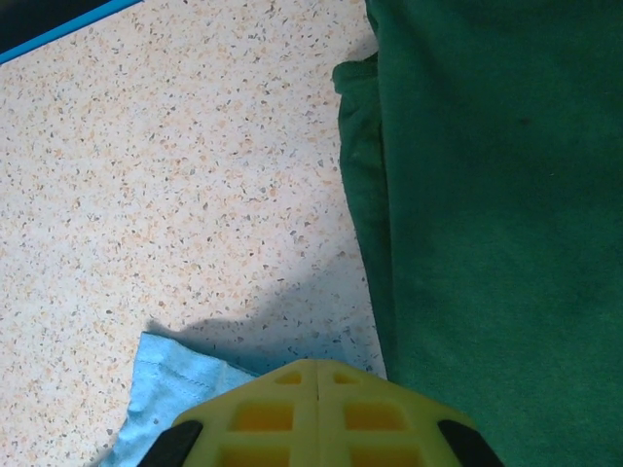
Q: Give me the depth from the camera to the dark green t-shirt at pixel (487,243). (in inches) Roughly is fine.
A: 5 in
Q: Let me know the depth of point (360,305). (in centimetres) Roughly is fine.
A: 17 cm
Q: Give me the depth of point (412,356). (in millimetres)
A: 141 mm
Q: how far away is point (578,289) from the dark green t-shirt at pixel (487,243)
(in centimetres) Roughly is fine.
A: 3 cm
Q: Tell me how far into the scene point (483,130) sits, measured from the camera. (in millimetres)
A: 134 mm
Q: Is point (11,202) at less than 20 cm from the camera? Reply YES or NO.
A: NO
